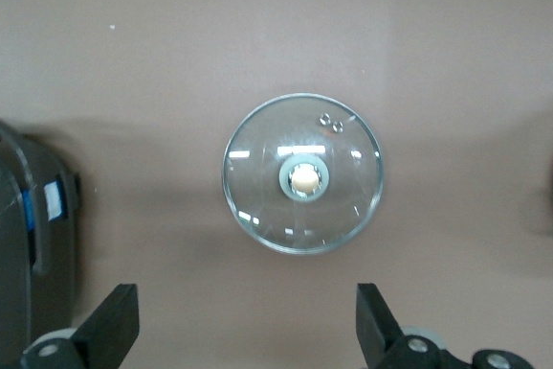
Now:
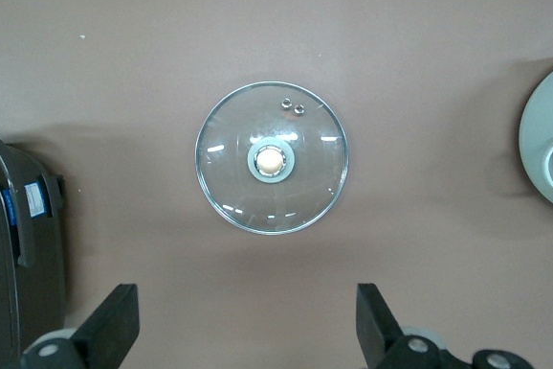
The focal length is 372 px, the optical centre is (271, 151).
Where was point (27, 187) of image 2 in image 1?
[46, 187]
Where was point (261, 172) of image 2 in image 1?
[294, 191]
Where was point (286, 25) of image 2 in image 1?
[331, 36]
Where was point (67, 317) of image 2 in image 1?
[74, 319]
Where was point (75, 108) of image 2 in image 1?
[98, 103]
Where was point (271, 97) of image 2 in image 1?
[308, 110]
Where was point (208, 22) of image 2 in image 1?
[248, 24]
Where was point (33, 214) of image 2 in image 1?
[51, 216]
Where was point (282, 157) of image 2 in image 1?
[318, 176]
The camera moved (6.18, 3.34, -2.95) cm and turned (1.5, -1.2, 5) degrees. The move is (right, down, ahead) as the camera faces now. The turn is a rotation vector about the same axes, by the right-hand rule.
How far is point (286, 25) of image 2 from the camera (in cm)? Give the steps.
In image 1: (331, 36)
Lens distortion: small
Without the rotation = (331, 36) rotated by (-1.5, 1.2, -5) degrees = (329, 41)
Disparity in x = 329 - 286 = 43 px
Pixels from centre = 329 - 271 = 58 px
Depth = (focal length * move right - pixels from centre * move ahead) / disparity = (372 * 6.18 - 58 * (-2.95)) / 43 = (2298.96 - (-171.1)) / 43 = 2470.06 / 43 = 57.4 cm
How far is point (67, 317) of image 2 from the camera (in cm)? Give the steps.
In image 1: (74, 319)
Lens distortion: small
Without the rotation = (74, 319) rotated by (-1.5, 1.2, -5) degrees = (97, 345)
Disparity in x = 97 - 67 = 30 px
Pixels from centre = 97 - 271 = -174 px
Depth = (focal length * move right - pixels from centre * move ahead) / disparity = (372 * 6.18 - (-174) * (-2.95)) / 30 = (2298.96 - 513.3) / 30 = 1785.66 / 30 = 59.5 cm
